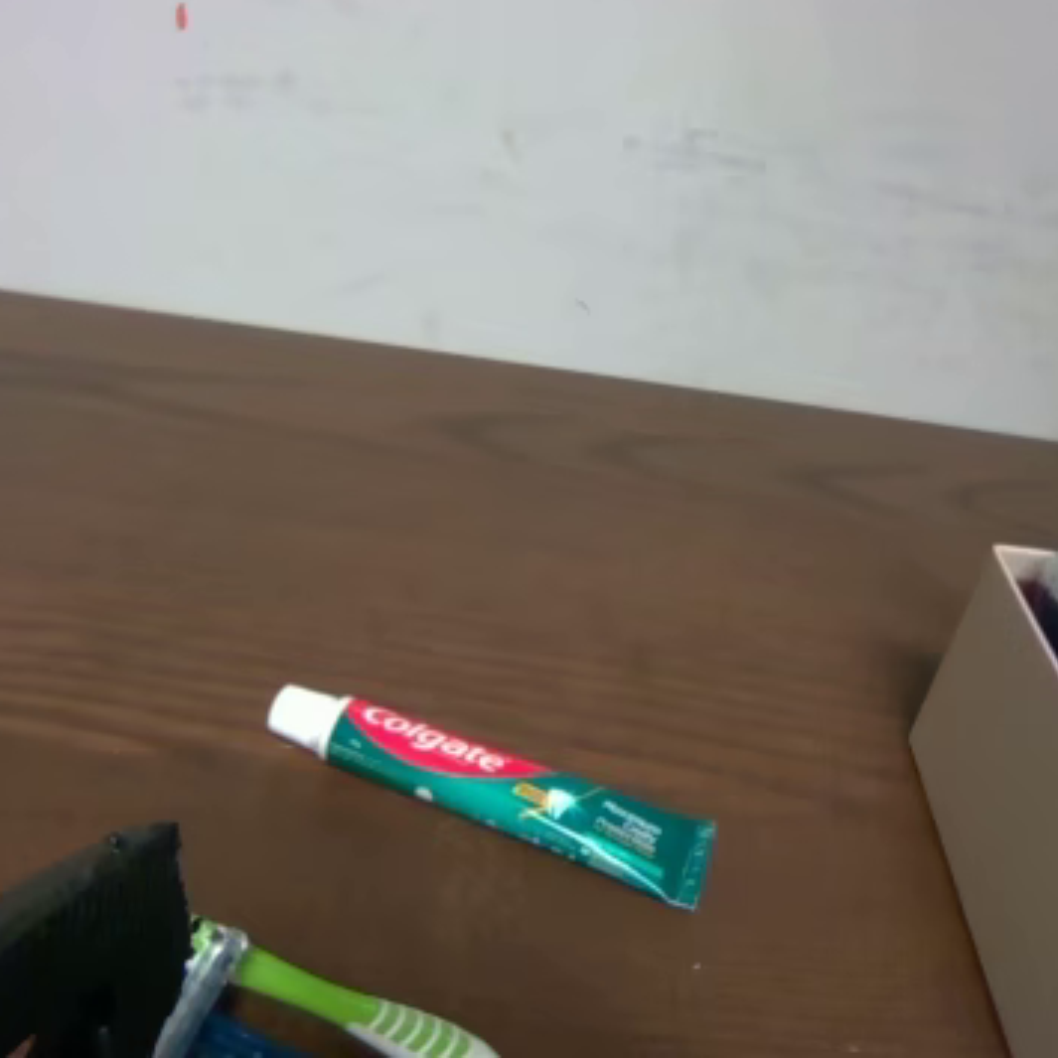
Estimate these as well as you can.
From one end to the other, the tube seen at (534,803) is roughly 14.6 cm.
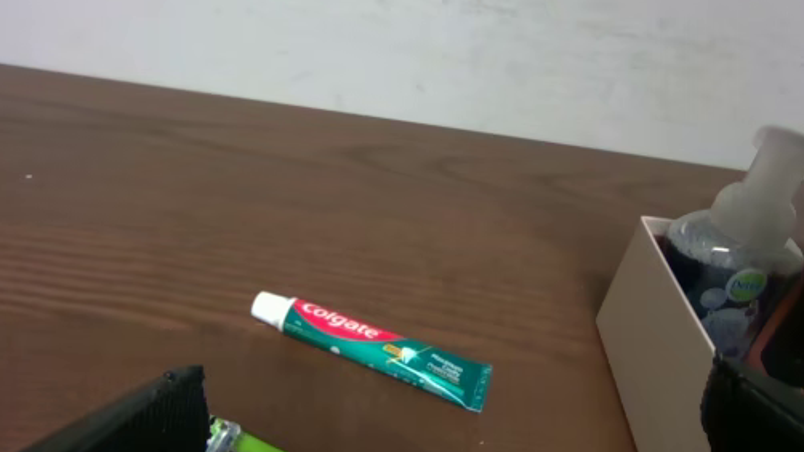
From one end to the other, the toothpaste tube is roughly 14.5 cm.
